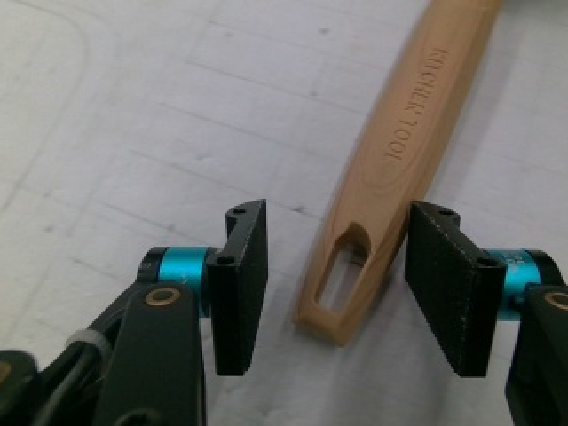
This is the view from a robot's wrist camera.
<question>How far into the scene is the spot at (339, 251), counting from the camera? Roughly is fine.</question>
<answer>11 cm</answer>
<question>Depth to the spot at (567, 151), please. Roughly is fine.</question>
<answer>12 cm</answer>
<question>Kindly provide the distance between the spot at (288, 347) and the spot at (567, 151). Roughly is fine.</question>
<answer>10 cm</answer>
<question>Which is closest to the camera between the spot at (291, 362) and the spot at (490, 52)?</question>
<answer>the spot at (291, 362)</answer>
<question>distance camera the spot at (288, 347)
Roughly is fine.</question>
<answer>11 cm</answer>
